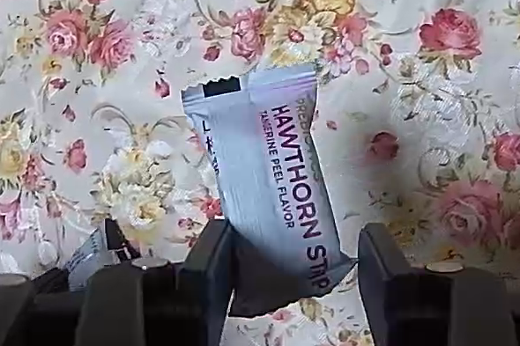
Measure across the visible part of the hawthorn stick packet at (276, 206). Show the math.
True size ~ 5.2 cm
Edges: (246, 74), (298, 297)
Apparent size = sqrt((298 - 246)**2 + (297 - 74)**2) = 229 px
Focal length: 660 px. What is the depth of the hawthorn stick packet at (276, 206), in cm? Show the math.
Distance = focal length * true size / apparent size = 660 * 5.2 / 229 = 15.0 cm
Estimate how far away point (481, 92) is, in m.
0.267
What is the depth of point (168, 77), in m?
0.310
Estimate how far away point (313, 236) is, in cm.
14.3
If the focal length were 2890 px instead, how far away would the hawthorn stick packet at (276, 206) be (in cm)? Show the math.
Distance = focal length * true size / apparent size = 2890 * 5.2 / 229 = 65.6 cm
